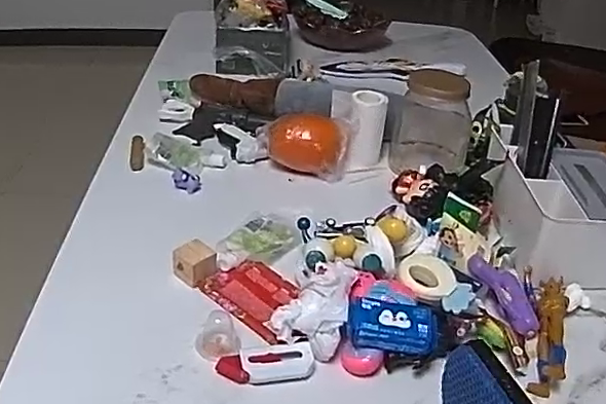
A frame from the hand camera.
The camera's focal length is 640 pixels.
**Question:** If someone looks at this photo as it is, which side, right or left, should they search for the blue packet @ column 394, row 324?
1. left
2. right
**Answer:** 2

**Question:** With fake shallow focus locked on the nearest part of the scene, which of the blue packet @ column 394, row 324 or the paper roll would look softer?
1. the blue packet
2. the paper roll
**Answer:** 2

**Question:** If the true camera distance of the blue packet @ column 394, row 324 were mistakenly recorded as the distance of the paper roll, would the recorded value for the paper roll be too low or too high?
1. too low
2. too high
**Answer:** 1

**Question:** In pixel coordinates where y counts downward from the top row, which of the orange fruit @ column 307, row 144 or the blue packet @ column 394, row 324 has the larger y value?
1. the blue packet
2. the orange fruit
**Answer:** 1

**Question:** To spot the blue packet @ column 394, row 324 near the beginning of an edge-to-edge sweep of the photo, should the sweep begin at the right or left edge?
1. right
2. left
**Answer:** 1

